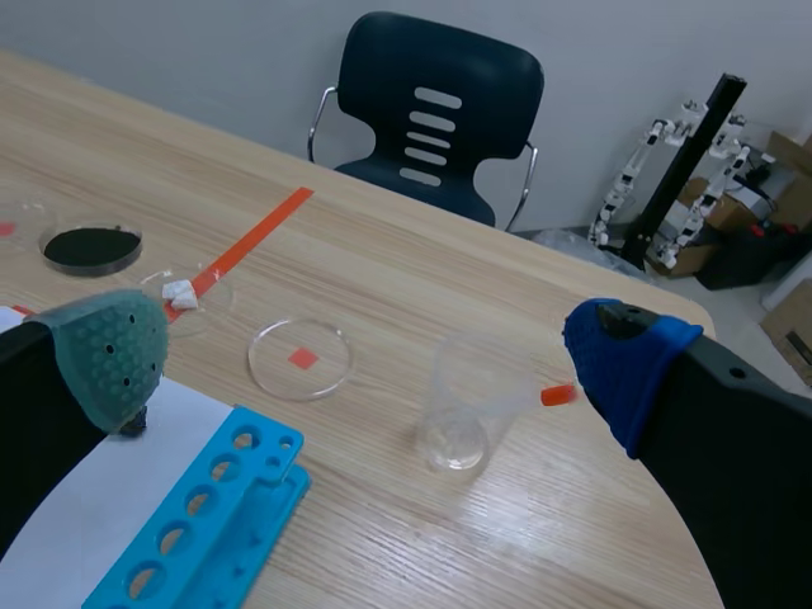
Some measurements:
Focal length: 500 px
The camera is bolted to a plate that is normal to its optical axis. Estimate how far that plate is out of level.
47°
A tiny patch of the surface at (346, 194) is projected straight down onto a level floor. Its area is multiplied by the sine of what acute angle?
90°
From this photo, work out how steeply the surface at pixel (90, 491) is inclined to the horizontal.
0°
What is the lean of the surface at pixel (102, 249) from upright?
87°
